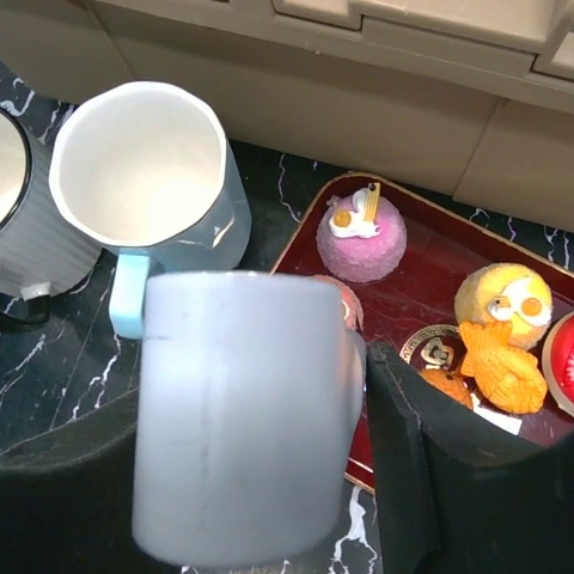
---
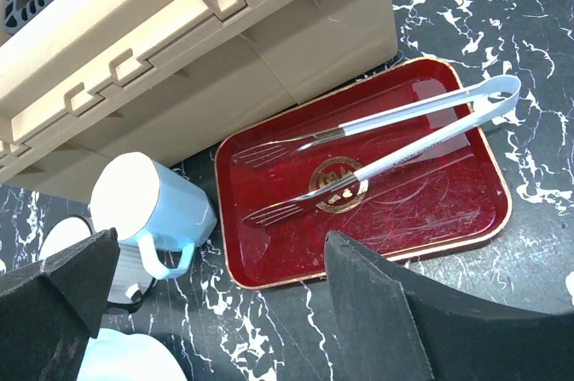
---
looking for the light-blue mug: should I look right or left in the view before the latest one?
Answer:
Left
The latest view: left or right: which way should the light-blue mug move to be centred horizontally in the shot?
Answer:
Right
